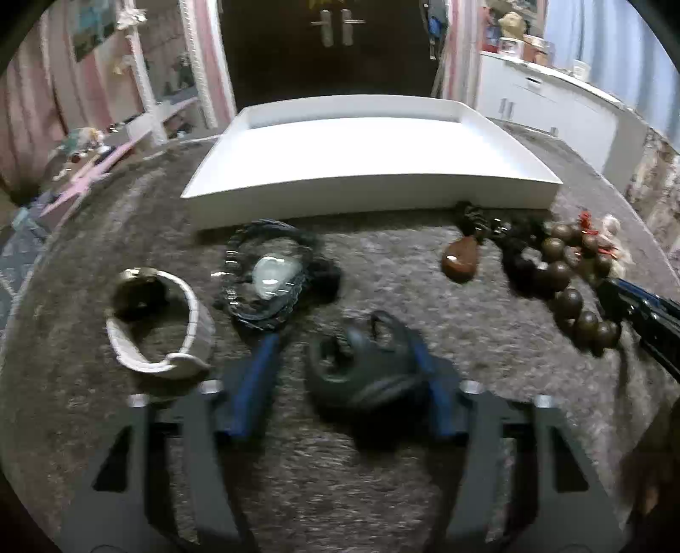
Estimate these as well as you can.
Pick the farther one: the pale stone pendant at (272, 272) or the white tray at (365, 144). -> Farther: the white tray
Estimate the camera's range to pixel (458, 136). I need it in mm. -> 295 millimetres, roughly.
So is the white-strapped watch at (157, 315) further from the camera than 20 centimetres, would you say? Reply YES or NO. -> NO
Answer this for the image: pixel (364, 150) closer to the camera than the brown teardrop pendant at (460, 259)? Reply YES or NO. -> NO
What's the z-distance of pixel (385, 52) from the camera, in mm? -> It's 1228 millimetres away.
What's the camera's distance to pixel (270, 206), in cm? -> It's 17.7 centimetres away.
